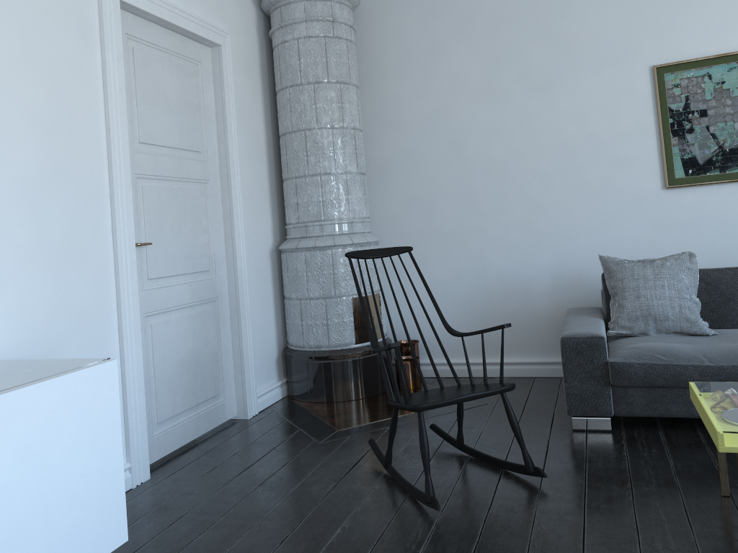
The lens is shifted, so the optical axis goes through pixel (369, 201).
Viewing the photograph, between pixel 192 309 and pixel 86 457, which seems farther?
pixel 192 309

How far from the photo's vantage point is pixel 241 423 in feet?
12.6

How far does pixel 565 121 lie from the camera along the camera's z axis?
436 cm

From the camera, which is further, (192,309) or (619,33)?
(619,33)

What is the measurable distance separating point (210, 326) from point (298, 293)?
0.70m

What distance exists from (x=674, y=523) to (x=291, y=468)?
1658 millimetres

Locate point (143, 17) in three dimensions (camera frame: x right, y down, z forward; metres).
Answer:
(-1.22, -0.99, 3.44)

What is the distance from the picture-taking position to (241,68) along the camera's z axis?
4292mm

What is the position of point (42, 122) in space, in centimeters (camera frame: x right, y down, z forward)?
(-138, -33, 267)

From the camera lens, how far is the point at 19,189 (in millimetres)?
2533

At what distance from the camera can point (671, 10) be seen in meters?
4.15

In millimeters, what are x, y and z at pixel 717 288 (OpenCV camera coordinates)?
(2014, 506, 3668)

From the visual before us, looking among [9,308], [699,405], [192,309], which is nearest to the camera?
[699,405]

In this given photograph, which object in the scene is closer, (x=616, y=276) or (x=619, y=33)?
(x=616, y=276)

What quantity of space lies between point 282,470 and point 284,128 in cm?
229

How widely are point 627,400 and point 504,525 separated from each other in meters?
1.17

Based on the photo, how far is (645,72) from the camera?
420 cm

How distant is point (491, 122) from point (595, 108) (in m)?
0.70

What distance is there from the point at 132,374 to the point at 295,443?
0.95 metres

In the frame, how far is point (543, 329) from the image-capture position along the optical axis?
4.38 metres

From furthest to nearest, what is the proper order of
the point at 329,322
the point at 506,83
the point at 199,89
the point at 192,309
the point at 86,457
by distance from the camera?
the point at 506,83 > the point at 329,322 > the point at 199,89 > the point at 192,309 > the point at 86,457

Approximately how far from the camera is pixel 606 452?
2.90 m

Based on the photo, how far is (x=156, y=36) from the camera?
355cm
